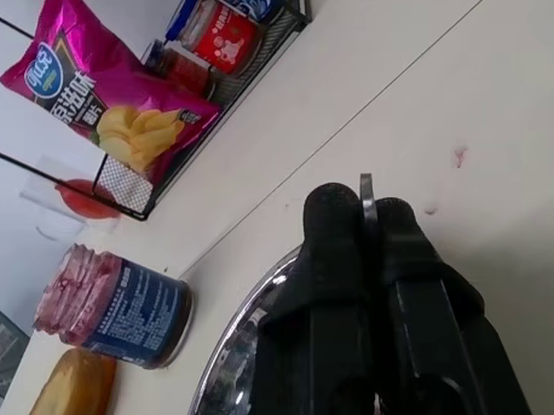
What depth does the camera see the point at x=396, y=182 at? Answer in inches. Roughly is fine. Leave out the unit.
8

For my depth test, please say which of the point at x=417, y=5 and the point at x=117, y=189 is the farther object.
point at x=117, y=189

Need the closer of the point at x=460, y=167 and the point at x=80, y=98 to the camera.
point at x=460, y=167

